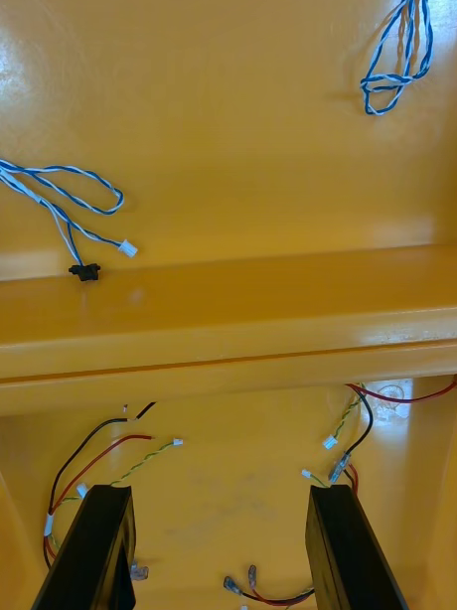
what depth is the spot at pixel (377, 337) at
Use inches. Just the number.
6.1

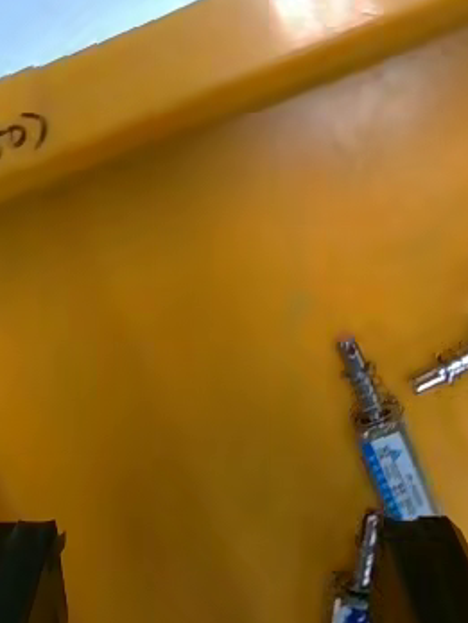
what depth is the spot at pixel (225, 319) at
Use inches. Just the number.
7.8

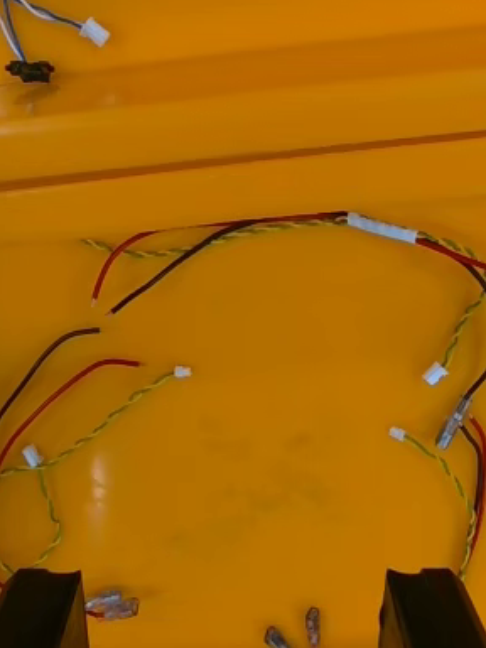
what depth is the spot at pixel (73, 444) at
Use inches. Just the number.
11.0

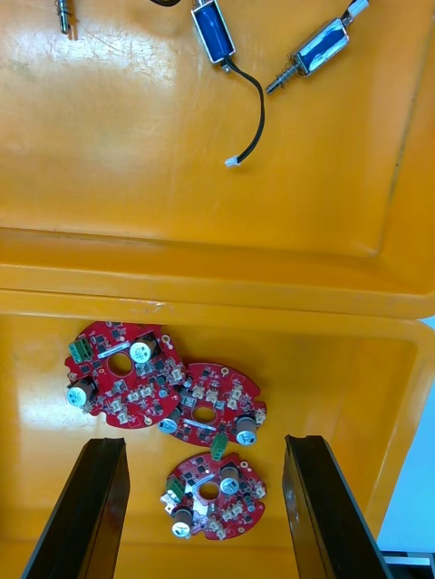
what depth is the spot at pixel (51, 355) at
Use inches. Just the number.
11.0

